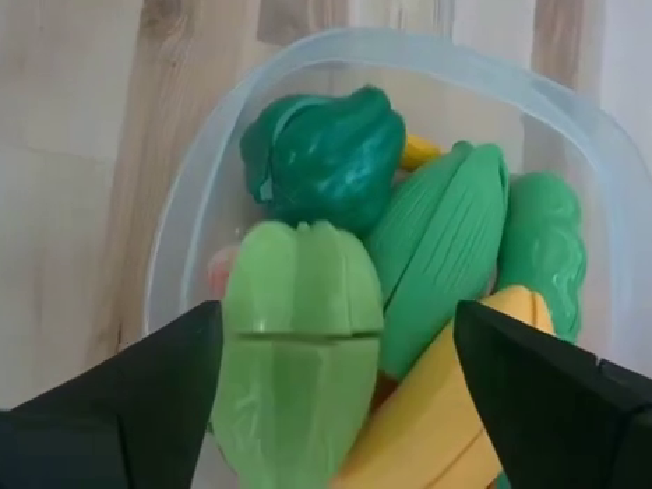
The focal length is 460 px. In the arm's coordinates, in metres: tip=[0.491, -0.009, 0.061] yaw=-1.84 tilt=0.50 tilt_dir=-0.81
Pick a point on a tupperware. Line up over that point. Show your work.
Tupperware: pixel (465, 97)
Spot straight below the gripper: (331, 314)
Offset right in the image ~ 0.086 m
Offset up in the image ~ 0.089 m
Image right, in the arm's axes = (cos(yaw), sin(yaw)) = (cos(-1.84), sin(-1.84)) = (-0.266, -0.964)
Image up, in the arm's axes = (-sin(yaw), cos(yaw)) = (0.964, -0.266)
Move = offset right * image right + offset up * image up = 0.086 * (-0.266, -0.964) + 0.089 * (0.964, -0.266) = (0.063, -0.107) m
Goal = tip + move = (0.491, -0.009) + (0.063, -0.107) = (0.554, -0.116) m
Distance to move = sqrt(0.063**2 + (-0.107)**2) = 0.124 m
Already lined up (within 0.02 m)? 0.124 >= 0.02, so no
